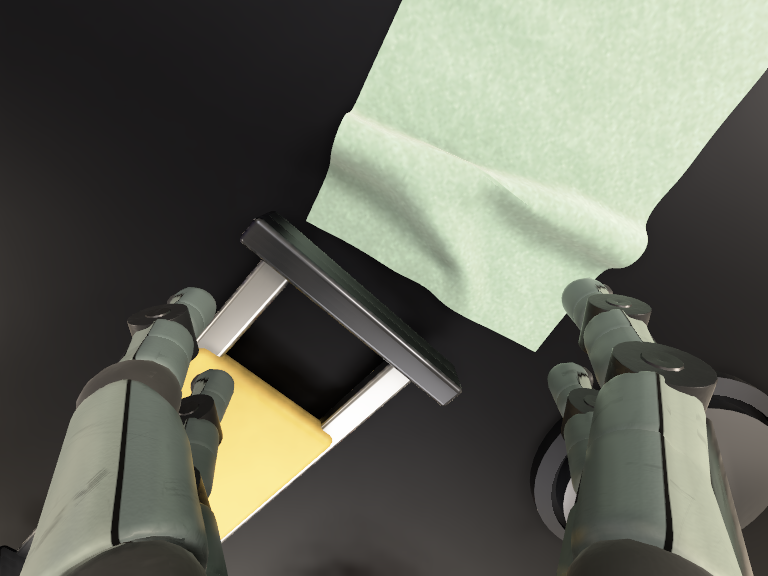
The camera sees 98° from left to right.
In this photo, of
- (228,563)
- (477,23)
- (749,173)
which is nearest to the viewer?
(477,23)

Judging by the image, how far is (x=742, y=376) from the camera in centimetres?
21.1

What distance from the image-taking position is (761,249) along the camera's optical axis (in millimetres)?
182

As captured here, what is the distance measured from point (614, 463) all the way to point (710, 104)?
196mm

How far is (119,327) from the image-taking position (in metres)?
0.202

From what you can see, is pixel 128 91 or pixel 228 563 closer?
pixel 128 91

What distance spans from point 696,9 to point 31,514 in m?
0.522

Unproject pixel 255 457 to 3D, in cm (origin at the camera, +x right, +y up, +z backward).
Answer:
(-8.0, -10.6, -20.8)

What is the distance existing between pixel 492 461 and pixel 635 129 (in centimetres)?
22.0

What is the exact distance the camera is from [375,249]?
7.16 inches

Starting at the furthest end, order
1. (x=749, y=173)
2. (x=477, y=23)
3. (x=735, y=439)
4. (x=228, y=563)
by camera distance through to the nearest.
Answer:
(x=228, y=563), (x=735, y=439), (x=749, y=173), (x=477, y=23)

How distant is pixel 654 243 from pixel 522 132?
0.319 feet

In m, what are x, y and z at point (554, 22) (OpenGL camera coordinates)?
(0.075, 0.116, -0.146)

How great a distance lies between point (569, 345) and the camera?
8.05 inches

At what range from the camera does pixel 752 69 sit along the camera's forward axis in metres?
0.151

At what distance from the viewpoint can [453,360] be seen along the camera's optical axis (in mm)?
209

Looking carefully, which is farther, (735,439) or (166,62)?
(735,439)

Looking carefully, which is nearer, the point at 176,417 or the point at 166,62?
the point at 176,417

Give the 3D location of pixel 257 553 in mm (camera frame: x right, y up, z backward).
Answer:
(-105, -220, -276)

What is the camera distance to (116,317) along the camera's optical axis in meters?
0.200

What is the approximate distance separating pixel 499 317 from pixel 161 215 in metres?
0.196

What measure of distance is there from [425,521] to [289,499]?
107mm

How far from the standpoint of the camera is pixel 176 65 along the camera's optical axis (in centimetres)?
15.4
